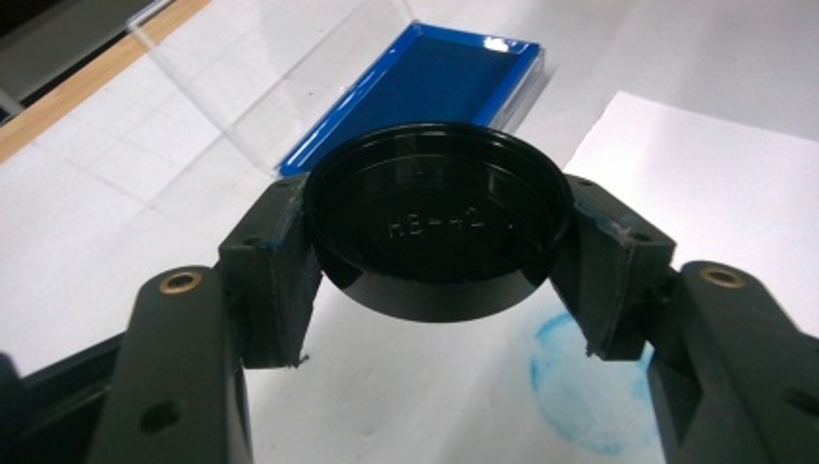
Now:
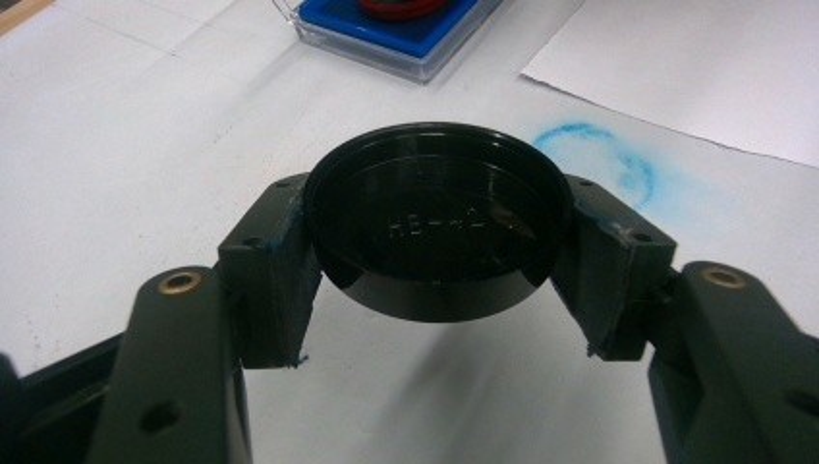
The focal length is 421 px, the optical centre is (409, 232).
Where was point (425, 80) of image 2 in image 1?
hidden
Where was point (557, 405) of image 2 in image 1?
out of view
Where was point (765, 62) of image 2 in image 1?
[776, 232]
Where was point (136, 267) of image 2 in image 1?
out of view
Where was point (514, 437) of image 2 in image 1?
out of view
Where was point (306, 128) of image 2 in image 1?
hidden
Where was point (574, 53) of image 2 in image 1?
hidden
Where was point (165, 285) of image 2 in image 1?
on the gripper
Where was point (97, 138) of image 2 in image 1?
[72, 316]
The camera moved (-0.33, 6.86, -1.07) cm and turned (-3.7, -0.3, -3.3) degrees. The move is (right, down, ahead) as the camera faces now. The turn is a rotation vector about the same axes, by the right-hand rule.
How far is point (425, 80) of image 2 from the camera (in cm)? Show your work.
Same point in image 1: hidden, so can't triangulate
Depth ≈ 19.9 cm
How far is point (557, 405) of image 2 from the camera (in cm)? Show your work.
Same point in image 1: out of view, so can't triangulate
Depth ≈ 12.2 cm
